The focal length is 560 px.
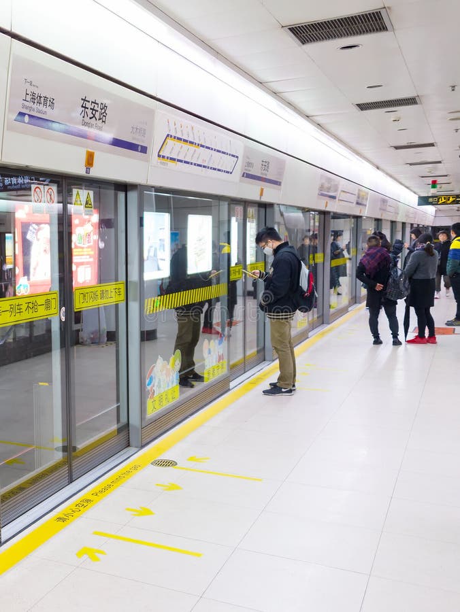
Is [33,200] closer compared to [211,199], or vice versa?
[33,200]

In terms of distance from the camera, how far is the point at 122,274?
4344 millimetres

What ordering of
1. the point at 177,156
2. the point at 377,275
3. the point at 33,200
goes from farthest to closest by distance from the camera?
1. the point at 377,275
2. the point at 177,156
3. the point at 33,200

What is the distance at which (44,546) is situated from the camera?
3.01 m

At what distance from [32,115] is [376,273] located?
6.20 m

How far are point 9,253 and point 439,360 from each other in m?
5.88

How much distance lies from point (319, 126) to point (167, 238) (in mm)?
3815

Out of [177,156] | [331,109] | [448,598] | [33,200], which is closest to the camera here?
[448,598]

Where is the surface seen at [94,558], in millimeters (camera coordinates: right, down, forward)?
(-700, 1304, 2902)

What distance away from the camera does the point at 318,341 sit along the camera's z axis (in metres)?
8.80

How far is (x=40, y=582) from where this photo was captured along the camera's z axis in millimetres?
2699

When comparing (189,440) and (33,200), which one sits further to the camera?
(189,440)

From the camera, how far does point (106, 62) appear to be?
3391 mm

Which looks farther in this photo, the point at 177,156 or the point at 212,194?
the point at 212,194

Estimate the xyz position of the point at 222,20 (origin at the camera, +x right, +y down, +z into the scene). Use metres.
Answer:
(-0.05, -2.01, 3.96)

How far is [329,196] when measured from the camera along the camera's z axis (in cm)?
961

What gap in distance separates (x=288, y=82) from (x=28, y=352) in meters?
3.62

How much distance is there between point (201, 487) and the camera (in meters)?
3.74

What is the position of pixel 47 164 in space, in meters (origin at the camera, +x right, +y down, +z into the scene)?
(-1.00, -0.77, 3.07)

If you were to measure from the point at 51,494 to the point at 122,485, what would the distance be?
460 mm

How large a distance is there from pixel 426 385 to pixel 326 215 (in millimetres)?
4914

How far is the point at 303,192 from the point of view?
8180mm

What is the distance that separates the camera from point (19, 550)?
9.73 ft
